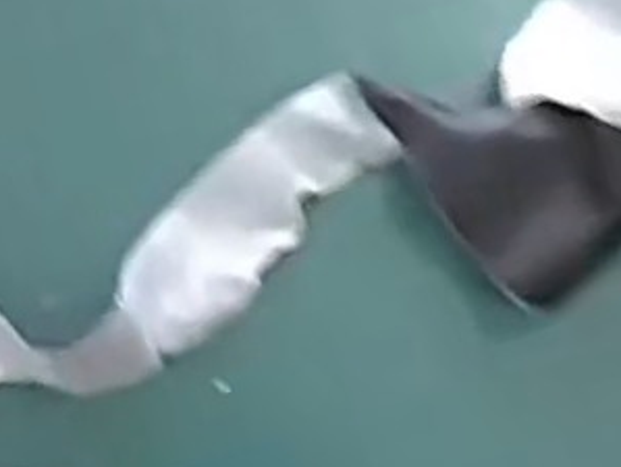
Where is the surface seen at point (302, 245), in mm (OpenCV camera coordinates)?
(-2, 3, 294)

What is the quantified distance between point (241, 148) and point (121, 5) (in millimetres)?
44

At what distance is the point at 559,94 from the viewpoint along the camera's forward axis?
0.936 ft

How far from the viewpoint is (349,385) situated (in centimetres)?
30.0

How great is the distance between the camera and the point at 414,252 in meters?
0.303

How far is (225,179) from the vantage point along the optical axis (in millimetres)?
293

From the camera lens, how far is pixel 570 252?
0.280 metres

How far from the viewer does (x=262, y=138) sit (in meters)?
0.294

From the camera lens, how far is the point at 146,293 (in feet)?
0.941

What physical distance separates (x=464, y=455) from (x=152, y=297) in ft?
0.250

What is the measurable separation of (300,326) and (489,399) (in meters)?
0.045

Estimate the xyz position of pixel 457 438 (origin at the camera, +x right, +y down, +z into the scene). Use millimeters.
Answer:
(32, 44, 305)

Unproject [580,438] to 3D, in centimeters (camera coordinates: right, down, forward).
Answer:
(5.8, 4.4, 30.9)

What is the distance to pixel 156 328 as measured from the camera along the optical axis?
0.938 feet

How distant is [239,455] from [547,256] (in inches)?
2.94

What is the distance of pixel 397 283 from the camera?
30.2cm

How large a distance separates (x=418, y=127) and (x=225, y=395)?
0.068 metres

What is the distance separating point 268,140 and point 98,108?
0.038 meters
